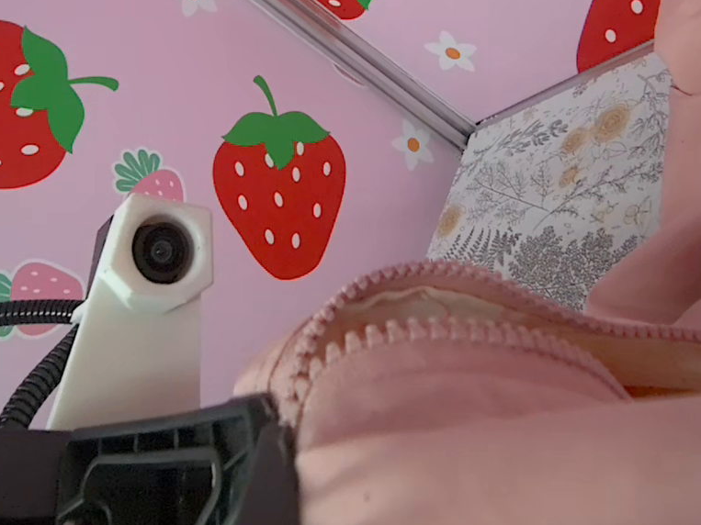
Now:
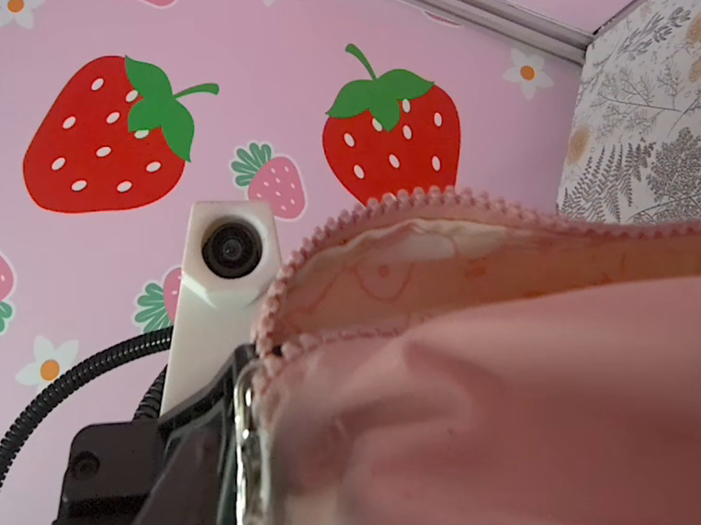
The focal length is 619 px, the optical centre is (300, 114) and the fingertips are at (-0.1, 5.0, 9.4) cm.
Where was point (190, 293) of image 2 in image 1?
[109, 291]
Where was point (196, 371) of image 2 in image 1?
[102, 378]
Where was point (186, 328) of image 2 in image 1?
[96, 329]
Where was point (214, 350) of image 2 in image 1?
[123, 356]
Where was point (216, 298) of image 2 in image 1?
[135, 301]
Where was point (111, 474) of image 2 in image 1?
[7, 490]
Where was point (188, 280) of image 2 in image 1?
[111, 277]
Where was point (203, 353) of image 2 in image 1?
[111, 359]
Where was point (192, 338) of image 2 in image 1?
[101, 341]
